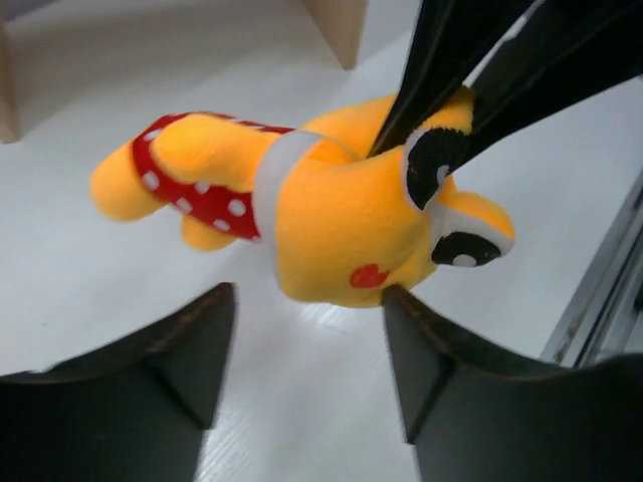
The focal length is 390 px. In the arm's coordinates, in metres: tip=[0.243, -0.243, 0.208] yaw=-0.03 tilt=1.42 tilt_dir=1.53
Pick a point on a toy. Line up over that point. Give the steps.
Toy: pixel (349, 225)
Spot straight below the gripper: (308, 289)
Error right in the picture ≈ 0.011 m
Error up in the picture ≈ 0.006 m
Picture right, in the arm's axes = (cos(yaw), sin(yaw)) = (cos(-0.03), sin(-0.03)) = (1.000, -0.030)
Picture up, in the arm's axes = (-sin(yaw), cos(yaw)) = (0.030, 1.000)
Move = error right * picture right + error up * picture up = 0.011 * (1.000, -0.030) + 0.006 * (0.030, 1.000) = (0.011, 0.006) m
New position = tip + move = (0.243, -0.243) + (0.011, 0.006) = (0.254, -0.237) m
Distance to move = sqrt(0.011^2 + 0.006^2) = 0.013 m
Lined up before the move (within 0.02 m)? 0.013 < 0.02, so yes
